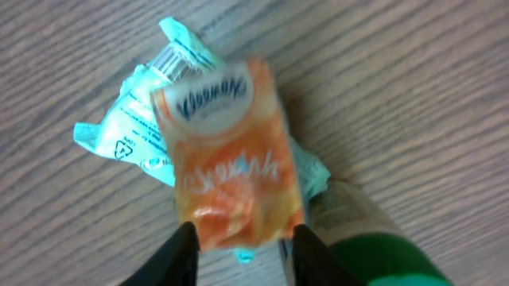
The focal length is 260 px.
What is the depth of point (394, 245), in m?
0.103
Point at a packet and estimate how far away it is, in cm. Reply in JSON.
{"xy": [219, 115], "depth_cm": 10.0}
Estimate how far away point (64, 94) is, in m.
0.145
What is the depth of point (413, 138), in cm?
16.5
